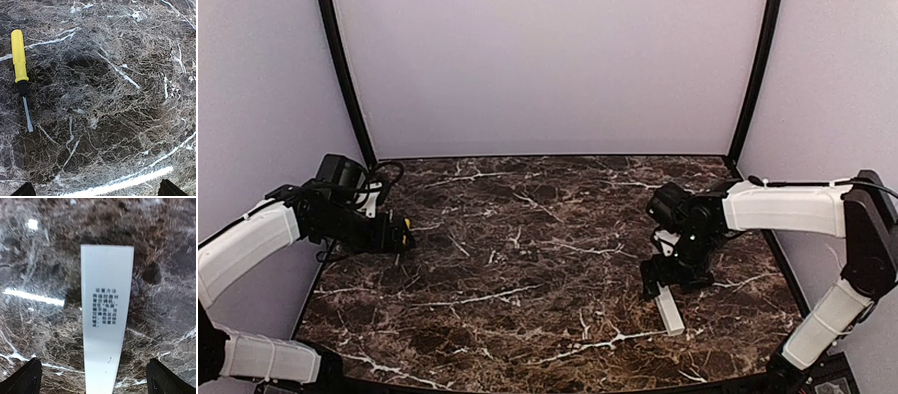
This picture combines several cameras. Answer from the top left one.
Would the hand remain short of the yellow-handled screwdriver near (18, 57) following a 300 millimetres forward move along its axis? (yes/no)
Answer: no
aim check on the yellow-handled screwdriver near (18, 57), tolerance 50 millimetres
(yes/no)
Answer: no
